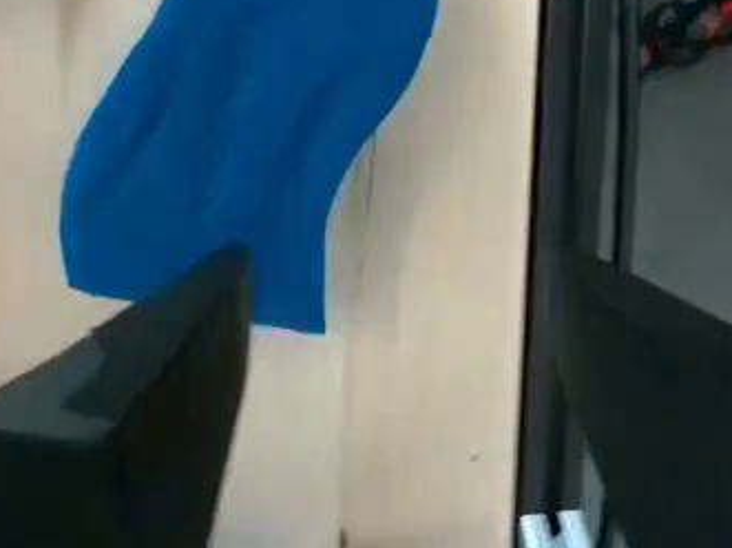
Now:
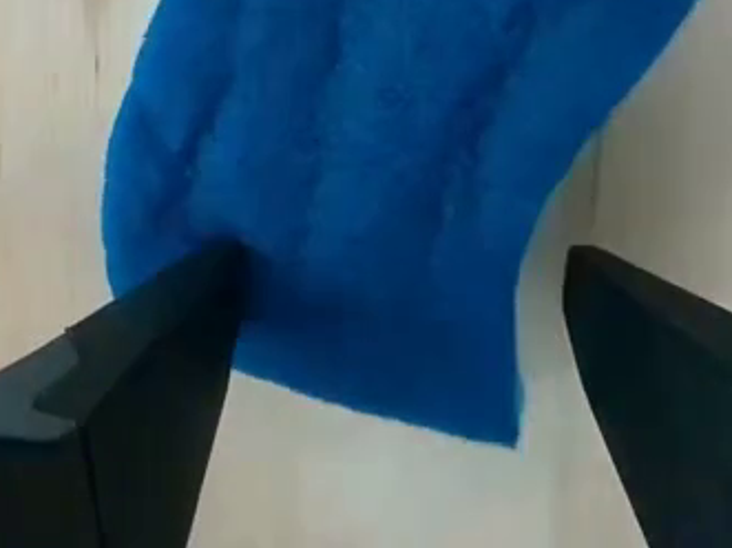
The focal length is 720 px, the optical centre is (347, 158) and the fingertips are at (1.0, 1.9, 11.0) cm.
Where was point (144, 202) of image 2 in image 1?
[96, 182]
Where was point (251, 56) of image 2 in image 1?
[168, 99]
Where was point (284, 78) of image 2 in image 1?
[187, 112]
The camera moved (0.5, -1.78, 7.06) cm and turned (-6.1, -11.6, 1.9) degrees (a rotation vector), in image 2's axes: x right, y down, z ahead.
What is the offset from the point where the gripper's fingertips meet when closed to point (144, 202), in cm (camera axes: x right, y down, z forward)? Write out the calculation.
Match in image 1: (96, 182)
Lens distortion: small
With the camera's turn undone = (96, 182) rotated by (6.1, 11.6, -1.9) degrees = (250, 111)
Disparity in x = 250 - 144 = 106 px
Pixels from centre = 250 - 347 = -97 px
Depth = (focal length × move right - pixels from centre × move ahead) / disparity = (720 × 0.5 - (-97) × 7.06) / 106 = (360 - (-684.82)) / 106 = 1044.82 / 106 = 9.9 cm
Right of the camera = (x - centre x) × depth / focal length = (144 - 347) × 9.9 / 720 = -2.8 cm
Down from the camera = (y - centre y) × depth / focal length = (202 - 158) × 9.9 / 720 = 0.6 cm
From the fingertips = (right, down, depth) - fingertips = (-2.8, 0.6, 9.9) - (1.0, 1.9, 11.0) = (-3.8, -1.3, -1.1) cm
If I closed now, would that point be between the fingertips? maybe
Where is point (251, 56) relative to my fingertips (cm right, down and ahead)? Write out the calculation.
Match in image 1: (168, 99)
Lens distortion: small
With the camera's turn undone = (168, 99) rotated by (6.1, 11.6, -1.9) degrees = (313, 27)
Disparity in x = 313 - 251 = 62 px
Pixels from centre = 313 - 347 = -34 px
Depth = (focal length × move right - pixels from centre × move ahead) / disparity = (720 × 0.5 - (-34) × 7.06) / 62 = (360 - (-240.04)) / 62 = 600.04 / 62 = 9.7 cm
Right of the camera = (x - centre x) × depth / focal length = (251 - 347) × 9.7 / 720 = -1.3 cm
Down from the camera = (y - centre y) × depth / focal length = (56 - 158) × 9.7 / 720 = -1.4 cm
From the fingertips = (right, down, depth) - fingertips = (-1.3, -1.4, 9.7) - (1.0, 1.9, 11.0) = (-2.3, -3.3, -1.3) cm
If I closed now, would that point be between the fingertips? no
